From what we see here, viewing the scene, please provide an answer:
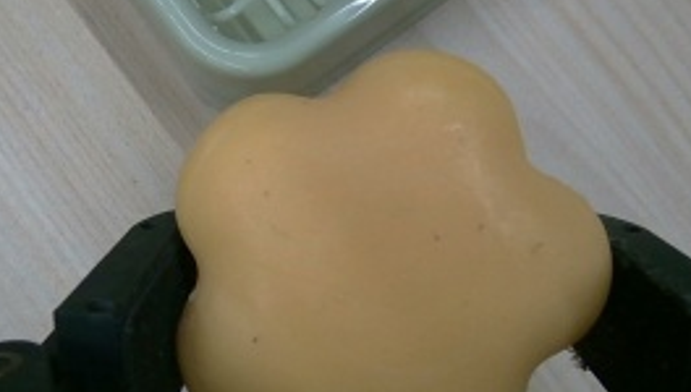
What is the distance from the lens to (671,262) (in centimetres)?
7.9

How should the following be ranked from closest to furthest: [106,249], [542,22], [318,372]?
1. [318,372]
2. [106,249]
3. [542,22]

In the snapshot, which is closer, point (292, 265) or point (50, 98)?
point (292, 265)

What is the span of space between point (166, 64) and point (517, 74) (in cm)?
10.0

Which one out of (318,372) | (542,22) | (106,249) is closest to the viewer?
(318,372)

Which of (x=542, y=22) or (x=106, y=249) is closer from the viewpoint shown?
(x=106, y=249)

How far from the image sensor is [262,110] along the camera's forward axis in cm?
7.8

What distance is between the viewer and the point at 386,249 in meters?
0.073

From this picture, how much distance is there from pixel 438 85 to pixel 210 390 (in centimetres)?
5.0

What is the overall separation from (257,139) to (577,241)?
4.4 centimetres

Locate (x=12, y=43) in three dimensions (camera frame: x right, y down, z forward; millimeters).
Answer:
(-90, -41, 151)

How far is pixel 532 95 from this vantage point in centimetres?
16.8

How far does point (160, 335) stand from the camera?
0.074m

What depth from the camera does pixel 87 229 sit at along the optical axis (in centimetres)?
14.9

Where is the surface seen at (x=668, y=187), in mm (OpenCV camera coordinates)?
(95, -3, 170)

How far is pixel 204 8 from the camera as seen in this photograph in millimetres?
141

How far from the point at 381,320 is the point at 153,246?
33 mm

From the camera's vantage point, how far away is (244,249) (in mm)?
74

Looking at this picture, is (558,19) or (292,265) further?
(558,19)

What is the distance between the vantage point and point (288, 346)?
0.236 ft

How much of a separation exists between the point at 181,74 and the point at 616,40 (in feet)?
0.419

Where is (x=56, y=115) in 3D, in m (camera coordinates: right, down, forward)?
(-0.078, -0.021, 0.151)

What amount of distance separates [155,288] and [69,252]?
90 millimetres
